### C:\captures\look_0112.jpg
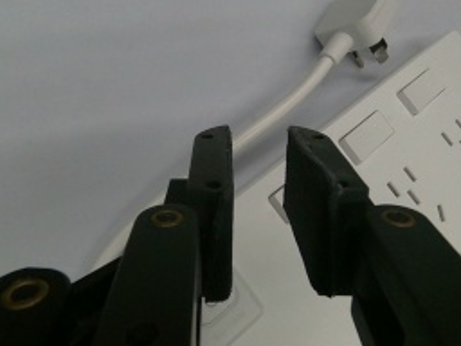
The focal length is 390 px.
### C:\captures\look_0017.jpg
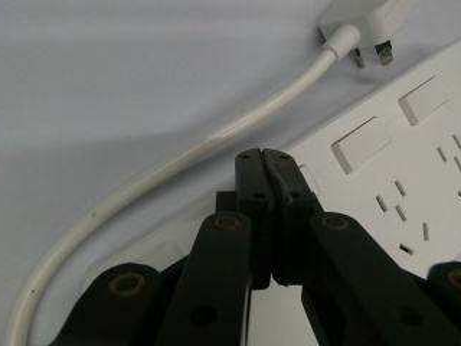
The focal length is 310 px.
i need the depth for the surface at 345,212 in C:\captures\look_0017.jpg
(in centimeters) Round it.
13
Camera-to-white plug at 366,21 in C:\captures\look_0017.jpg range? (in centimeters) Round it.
13
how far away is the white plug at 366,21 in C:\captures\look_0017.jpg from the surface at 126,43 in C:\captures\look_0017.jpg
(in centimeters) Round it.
11
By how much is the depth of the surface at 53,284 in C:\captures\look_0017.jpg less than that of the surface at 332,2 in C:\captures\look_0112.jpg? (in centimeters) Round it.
10
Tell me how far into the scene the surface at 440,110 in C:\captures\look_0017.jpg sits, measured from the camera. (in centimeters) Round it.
15
